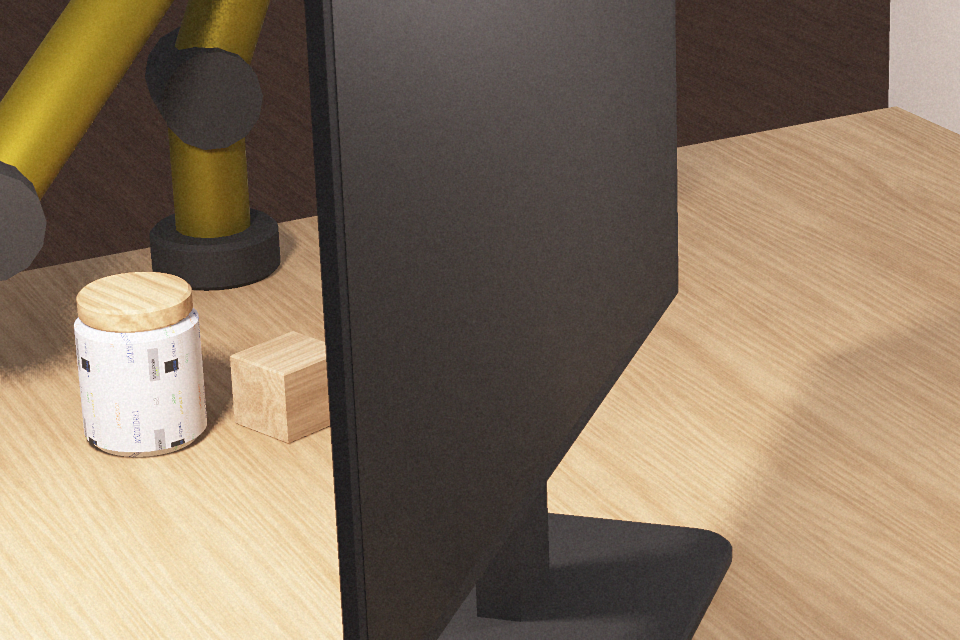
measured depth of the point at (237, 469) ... 1.75 metres
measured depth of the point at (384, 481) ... 1.26 metres
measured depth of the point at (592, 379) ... 1.59 metres
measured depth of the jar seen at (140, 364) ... 1.74 metres
